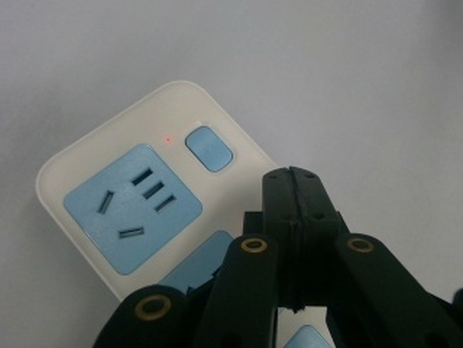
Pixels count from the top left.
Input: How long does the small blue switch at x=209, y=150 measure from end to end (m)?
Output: 0.018 m
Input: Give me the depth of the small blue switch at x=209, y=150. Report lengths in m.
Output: 0.119 m
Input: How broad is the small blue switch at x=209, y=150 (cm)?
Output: 1.2 cm
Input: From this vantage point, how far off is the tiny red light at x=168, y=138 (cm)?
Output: 11.8 cm
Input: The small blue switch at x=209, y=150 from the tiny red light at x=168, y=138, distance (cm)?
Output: 1.6 cm
